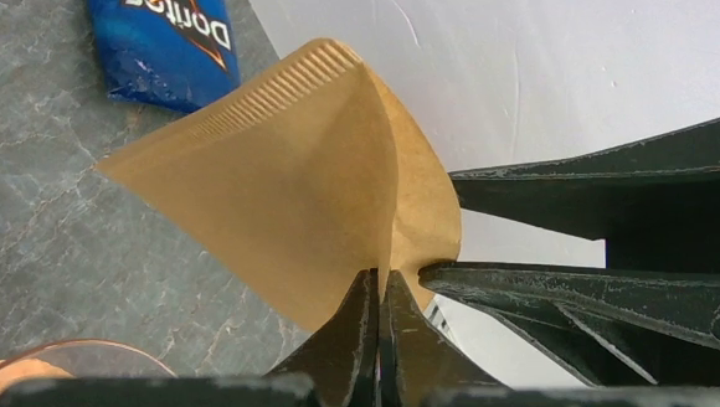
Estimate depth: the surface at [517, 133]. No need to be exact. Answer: 70 centimetres
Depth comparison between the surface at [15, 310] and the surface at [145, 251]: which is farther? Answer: the surface at [145, 251]
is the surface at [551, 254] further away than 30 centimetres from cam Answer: yes
